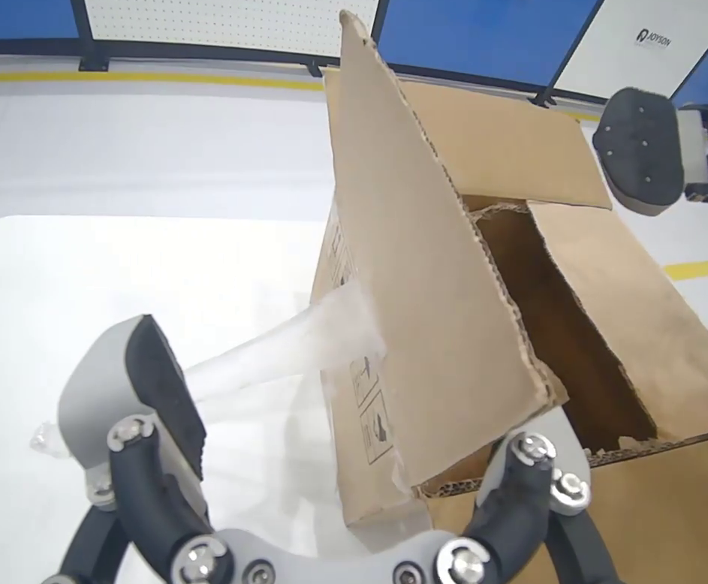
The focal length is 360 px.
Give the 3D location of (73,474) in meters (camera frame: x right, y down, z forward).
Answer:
(-0.231, 0.149, 0.259)

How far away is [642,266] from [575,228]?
0.070m

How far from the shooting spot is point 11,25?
1.511 metres

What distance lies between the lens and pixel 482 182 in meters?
0.342

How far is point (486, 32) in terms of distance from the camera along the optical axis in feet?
7.165

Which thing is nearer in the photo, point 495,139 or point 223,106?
point 495,139

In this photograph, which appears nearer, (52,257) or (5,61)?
(52,257)

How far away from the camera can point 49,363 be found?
30.8 cm

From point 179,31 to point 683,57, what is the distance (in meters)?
3.375

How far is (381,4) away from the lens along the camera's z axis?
1930 mm

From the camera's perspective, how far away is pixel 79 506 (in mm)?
246

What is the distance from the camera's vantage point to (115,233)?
41.7cm

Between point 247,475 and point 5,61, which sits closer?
point 247,475

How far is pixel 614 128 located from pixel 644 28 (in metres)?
3.289

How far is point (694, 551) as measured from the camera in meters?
0.170

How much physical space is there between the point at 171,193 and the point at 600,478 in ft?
4.901

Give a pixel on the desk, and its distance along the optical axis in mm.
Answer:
(16, 283), 348 mm

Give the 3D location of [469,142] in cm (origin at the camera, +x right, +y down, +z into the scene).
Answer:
(10.8, -14.0, 35.5)
